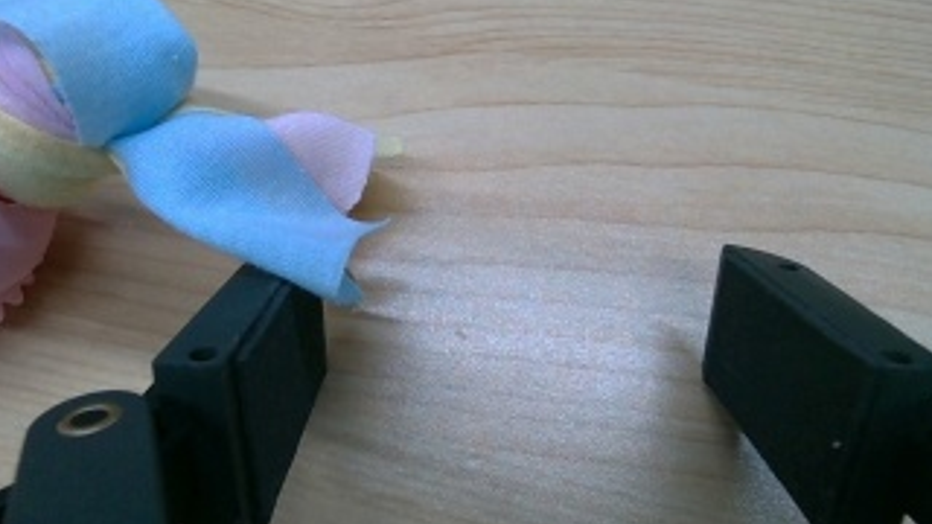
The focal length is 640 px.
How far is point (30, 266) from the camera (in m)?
0.096
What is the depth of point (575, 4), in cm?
14.7
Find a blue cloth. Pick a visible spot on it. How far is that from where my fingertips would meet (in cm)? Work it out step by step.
Where the fingertips would meet: pixel (515, 304), depth: about 11.2 cm
Blue cloth: pixel (219, 179), depth: about 8.5 cm
Ahead = object depth - fingertip depth = 8.5 - 11.2 = -2.7 cm
Right of the fingertips: about -4.2 cm
Down from the fingertips: about -1.8 cm
Total distance = sqrt(ahead^2 + right^2 + down^2) = sqrt((-2.7)^2 + (-4.2)^2 + (-1.8)^2) = 5.3 cm
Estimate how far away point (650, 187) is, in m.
0.121
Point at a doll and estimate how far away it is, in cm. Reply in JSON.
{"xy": [21, 59], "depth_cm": 7.8}
